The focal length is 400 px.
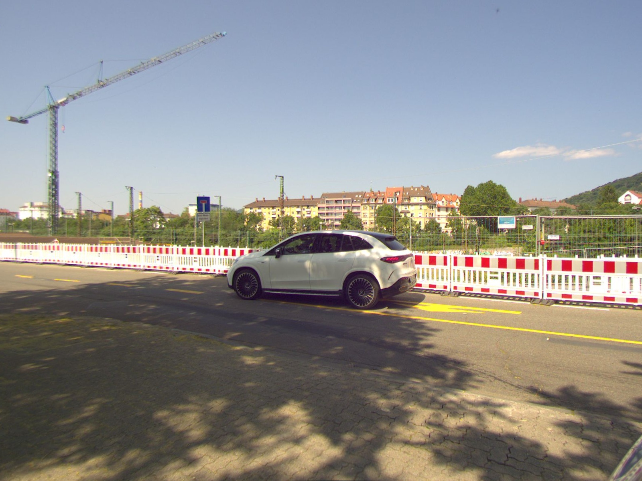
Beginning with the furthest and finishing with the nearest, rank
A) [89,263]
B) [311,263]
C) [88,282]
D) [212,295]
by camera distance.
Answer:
[89,263] > [88,282] > [212,295] > [311,263]

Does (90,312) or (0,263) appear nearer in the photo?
(90,312)

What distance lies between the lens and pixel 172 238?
5777 cm

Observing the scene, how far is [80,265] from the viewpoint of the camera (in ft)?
68.1

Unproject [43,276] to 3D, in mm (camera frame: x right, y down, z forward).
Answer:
(-10649, 1339, 15791)

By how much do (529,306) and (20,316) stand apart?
10382 millimetres

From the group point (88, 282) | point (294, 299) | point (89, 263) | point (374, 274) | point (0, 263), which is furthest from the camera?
point (0, 263)

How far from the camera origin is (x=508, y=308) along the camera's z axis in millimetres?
8534

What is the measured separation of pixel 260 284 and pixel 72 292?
232 inches

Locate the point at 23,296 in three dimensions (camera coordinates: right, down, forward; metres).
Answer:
(-8.04, 1.44, 11.13)

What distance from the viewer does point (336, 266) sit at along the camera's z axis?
891cm

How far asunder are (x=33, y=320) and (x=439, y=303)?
318 inches

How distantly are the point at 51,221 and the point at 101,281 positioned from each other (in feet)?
246

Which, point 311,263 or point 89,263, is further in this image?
point 89,263

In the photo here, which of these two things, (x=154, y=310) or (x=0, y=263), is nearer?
(x=154, y=310)

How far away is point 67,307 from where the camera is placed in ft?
30.6

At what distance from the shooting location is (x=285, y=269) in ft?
31.1

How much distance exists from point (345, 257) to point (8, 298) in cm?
887

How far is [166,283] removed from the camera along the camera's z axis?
13116mm

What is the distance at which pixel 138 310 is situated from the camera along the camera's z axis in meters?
8.96

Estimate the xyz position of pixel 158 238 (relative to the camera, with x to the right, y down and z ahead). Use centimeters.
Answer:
(-2248, -29, 5621)

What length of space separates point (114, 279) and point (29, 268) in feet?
26.8

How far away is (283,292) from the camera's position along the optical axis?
31.0 feet
